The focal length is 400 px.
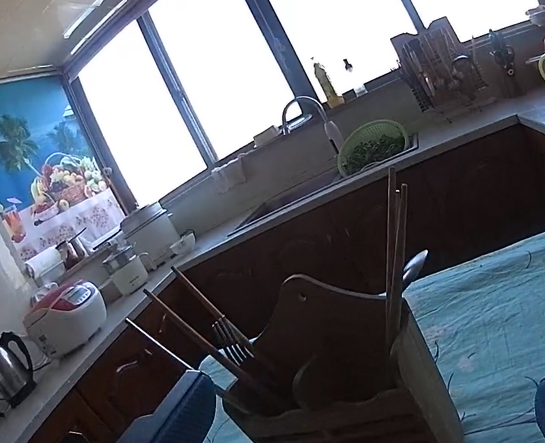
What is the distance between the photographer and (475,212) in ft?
3.78

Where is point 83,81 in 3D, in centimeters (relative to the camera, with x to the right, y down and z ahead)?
(-134.6, -95.3, 242.5)

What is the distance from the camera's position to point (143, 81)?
2.38 m

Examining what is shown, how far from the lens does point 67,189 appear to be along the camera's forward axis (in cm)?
206.9

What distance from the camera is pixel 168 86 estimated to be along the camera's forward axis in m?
2.36

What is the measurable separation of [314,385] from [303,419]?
2.4 centimetres

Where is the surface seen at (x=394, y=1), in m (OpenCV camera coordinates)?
(0.608, -1.267, 1.961)

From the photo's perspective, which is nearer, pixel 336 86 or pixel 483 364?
pixel 483 364

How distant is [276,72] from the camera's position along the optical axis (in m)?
2.24

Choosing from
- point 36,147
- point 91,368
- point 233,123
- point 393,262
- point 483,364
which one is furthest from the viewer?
point 233,123

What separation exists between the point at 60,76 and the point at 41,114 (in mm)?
393

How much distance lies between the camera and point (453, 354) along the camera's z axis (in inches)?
13.98

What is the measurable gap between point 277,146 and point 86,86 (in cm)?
147.4

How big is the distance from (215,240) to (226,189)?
569mm

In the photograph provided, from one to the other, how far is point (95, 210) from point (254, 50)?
4.249 ft

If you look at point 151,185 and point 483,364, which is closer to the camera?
point 483,364

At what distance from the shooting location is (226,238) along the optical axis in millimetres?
1535

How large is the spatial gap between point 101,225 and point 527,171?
83.98 inches

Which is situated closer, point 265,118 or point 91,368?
point 91,368

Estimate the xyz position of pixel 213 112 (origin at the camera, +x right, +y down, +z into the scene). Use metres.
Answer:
(-0.381, -0.665, 2.401)

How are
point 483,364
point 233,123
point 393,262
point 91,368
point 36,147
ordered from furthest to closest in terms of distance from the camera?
point 233,123 → point 36,147 → point 91,368 → point 483,364 → point 393,262

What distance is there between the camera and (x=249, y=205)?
218.6 cm

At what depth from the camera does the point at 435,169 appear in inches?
45.80
